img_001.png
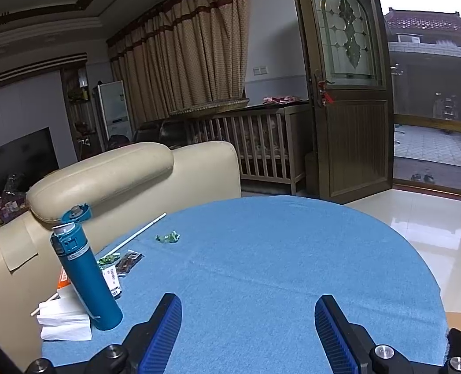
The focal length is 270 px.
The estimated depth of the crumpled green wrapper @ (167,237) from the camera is 0.763 m.
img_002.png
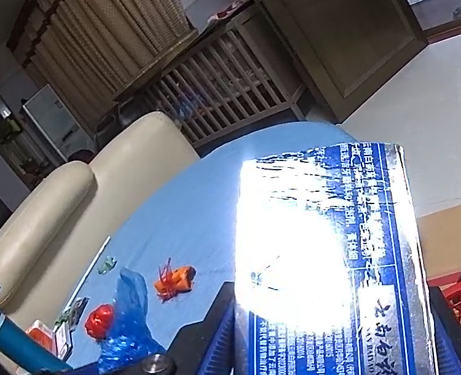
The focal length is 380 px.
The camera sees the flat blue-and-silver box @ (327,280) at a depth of 0.097 m.
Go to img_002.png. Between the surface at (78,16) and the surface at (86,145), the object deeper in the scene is the surface at (86,145).
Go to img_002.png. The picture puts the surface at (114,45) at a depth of 3.542 m.
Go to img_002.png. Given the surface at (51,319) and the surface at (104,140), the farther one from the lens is the surface at (104,140).
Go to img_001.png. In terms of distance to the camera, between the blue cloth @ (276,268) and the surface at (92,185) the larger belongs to the surface at (92,185).
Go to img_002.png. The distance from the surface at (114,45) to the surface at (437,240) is 3.712 m.
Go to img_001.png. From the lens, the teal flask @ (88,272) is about 0.410 m away.
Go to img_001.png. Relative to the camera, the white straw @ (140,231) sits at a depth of 0.842 m.
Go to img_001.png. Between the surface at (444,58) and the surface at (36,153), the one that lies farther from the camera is the surface at (36,153).
